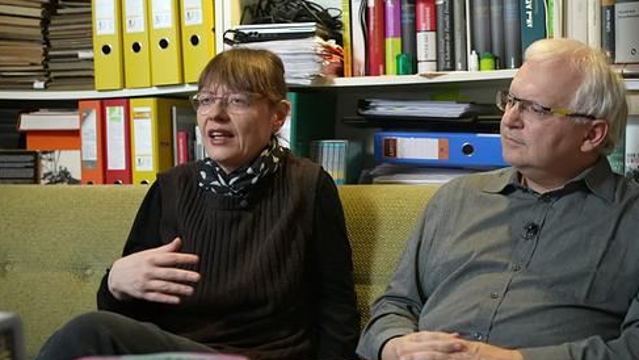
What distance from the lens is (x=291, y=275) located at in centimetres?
174

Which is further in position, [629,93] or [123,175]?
[123,175]

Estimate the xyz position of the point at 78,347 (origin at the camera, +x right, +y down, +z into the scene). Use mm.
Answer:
(-419, 291, 1453)

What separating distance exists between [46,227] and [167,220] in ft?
1.70

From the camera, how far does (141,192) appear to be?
2185 millimetres

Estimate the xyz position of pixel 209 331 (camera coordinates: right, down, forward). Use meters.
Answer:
(-0.23, 0.32, 1.74)

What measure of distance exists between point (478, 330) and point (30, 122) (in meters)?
1.81

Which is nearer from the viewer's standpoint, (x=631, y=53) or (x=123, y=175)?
(x=631, y=53)

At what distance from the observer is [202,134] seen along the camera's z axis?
6.07ft

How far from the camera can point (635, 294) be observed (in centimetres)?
147

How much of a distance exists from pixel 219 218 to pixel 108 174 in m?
0.93

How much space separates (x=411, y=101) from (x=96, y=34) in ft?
3.38

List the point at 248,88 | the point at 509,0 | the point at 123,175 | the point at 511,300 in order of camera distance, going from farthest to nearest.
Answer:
the point at 123,175 → the point at 509,0 → the point at 248,88 → the point at 511,300

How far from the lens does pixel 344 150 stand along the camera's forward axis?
237cm

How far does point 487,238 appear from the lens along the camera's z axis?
5.37ft

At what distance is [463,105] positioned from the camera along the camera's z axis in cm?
222

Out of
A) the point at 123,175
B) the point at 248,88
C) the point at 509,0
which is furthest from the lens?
the point at 123,175

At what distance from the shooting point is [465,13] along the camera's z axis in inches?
89.0

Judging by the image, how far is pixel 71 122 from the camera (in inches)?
107

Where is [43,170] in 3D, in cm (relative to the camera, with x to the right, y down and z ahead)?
(-90, -3, 275)

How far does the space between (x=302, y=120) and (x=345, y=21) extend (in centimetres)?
31

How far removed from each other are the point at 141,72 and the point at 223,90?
815 millimetres

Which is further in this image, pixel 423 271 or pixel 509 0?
pixel 509 0
